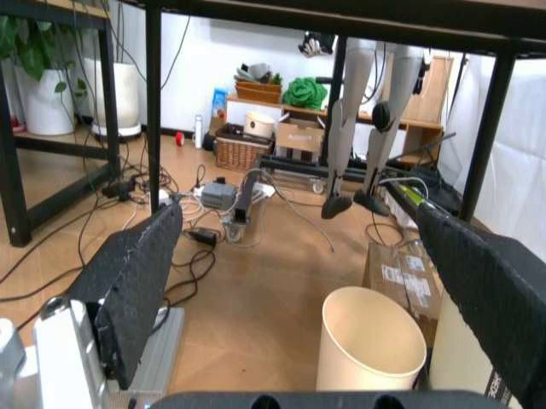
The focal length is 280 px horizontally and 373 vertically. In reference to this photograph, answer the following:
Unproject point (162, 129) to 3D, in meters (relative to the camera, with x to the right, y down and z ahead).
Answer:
(-1.095, -0.565, 2.744)

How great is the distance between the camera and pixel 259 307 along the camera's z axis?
1023mm

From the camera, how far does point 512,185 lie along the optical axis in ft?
5.023

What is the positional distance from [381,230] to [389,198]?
0.344 m

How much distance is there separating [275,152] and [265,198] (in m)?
0.514

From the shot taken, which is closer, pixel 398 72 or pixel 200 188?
pixel 398 72

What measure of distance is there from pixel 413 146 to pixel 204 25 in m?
2.018

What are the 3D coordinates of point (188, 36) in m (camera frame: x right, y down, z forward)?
(-0.769, -1.162, 2.510)

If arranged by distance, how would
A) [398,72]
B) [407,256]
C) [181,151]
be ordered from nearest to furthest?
1. [407,256]
2. [398,72]
3. [181,151]

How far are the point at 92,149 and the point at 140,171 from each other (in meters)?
0.299

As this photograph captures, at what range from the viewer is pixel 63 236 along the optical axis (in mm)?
1209

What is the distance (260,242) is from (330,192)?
0.391 m

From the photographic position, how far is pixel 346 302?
0.713m

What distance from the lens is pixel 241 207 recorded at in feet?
4.282

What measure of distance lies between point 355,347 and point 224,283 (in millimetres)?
556

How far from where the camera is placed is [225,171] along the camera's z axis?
214.5 centimetres

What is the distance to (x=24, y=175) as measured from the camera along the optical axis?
1.657 m

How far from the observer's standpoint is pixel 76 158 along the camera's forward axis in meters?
1.958

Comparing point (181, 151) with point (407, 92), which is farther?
point (181, 151)

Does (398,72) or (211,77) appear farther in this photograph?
(211,77)

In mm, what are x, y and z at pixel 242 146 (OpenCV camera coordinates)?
(-223, -334, 2104)

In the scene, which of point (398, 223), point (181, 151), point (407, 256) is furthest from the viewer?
point (181, 151)

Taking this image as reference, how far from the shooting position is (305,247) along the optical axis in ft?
4.616
